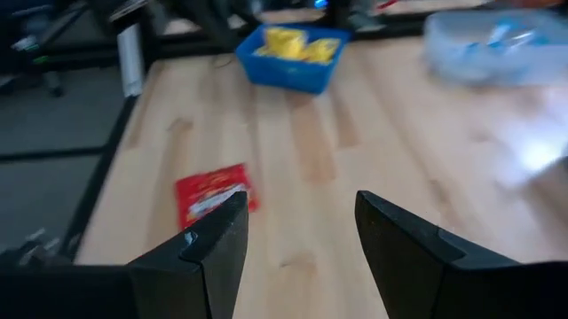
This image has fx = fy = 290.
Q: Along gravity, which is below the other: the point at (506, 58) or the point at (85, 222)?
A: The point at (85, 222)
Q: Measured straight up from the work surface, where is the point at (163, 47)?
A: 1.8 cm
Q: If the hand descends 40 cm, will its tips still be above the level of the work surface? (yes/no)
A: No
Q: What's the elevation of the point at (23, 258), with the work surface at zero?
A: 5.4 cm
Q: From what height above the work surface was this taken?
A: 26.1 cm
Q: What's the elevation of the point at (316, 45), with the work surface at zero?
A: 5.0 cm
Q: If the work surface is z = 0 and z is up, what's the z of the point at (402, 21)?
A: 2.0 cm
